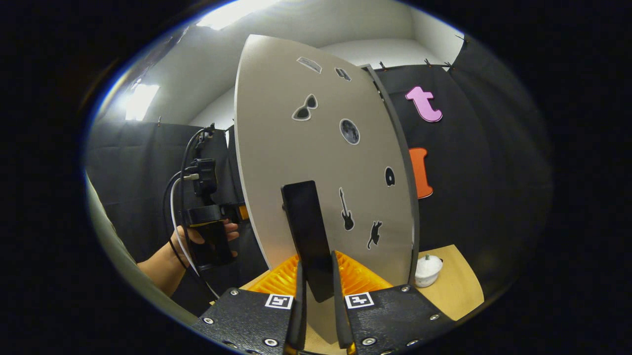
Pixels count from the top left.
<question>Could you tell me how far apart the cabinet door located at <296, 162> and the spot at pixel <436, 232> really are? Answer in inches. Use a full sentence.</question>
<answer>In the real scene, the cabinet door located at <296, 162> and the spot at pixel <436, 232> are separated by 29.8 in, point to point.</answer>
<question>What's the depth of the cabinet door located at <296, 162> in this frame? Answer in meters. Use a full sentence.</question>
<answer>Seen from the camera, the cabinet door located at <296, 162> lies at a depth of 0.142 m.</answer>
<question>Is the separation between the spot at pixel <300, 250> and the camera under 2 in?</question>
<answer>no</answer>
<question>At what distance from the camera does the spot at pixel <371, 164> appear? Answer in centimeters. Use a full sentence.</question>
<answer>Looking through the camera, the spot at pixel <371, 164> is about 18.5 cm away.</answer>
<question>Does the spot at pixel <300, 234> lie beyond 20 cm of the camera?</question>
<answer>no</answer>
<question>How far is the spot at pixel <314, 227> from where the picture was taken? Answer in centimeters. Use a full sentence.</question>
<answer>The spot at pixel <314, 227> lies at roughly 11.7 cm from the camera.</answer>
